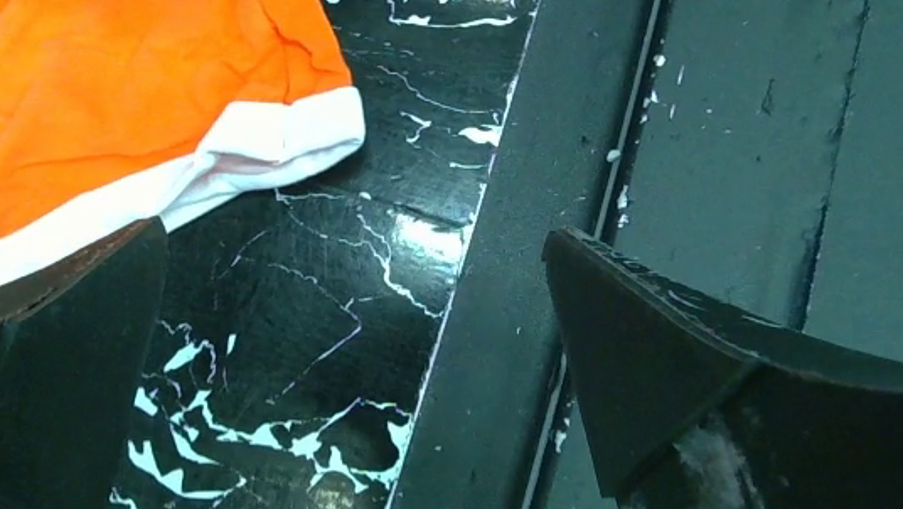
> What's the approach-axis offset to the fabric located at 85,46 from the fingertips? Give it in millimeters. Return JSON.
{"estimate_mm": 84}
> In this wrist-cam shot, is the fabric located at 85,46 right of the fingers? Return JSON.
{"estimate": false}
